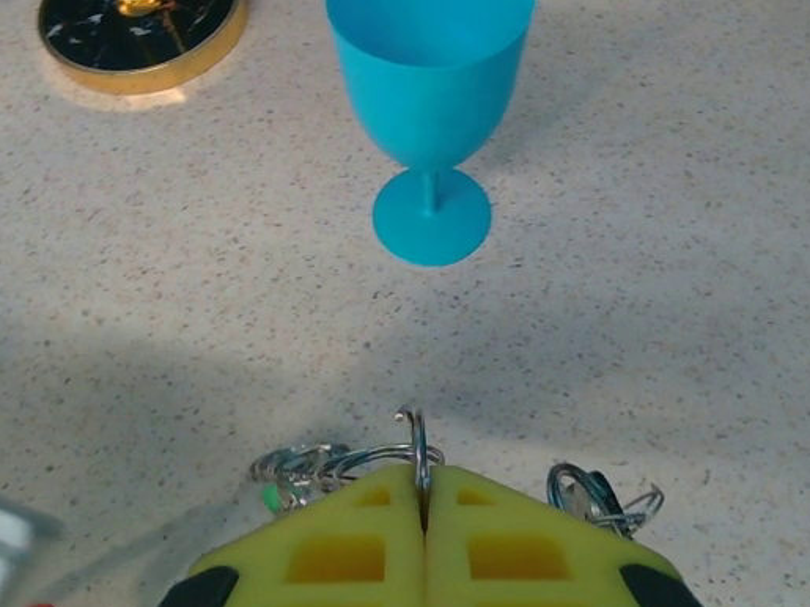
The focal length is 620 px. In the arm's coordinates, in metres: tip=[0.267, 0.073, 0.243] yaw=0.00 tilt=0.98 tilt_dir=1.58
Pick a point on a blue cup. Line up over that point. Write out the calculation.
Blue cup: pixel (431, 5)
Going straight down, the gripper lands at: (436, 581)
Offset right in the picture ~ 0.004 m
Offset up in the picture ~ 0.222 m
Picture right, in the arm's axes = (cos(yaw), sin(yaw)) = (cos(0.00), sin(0.00)) = (1.000, 0.000)
Picture up, in the arm's axes = (-sin(yaw), cos(yaw)) = (0.000, 1.000)
Move = offset right * picture right + offset up * picture up = 0.004 * (1.000, 0.000) + 0.222 * (0.000, 1.000) = (0.004, 0.222) m
Goal = tip + move = (0.267, 0.073) + (0.004, 0.222) = (0.271, 0.295) m
Distance to move = sqrt(0.004**2 + 0.222**2) = 0.222 m
Lined up already (within 0.02 m)? 0.222 >= 0.02, so no
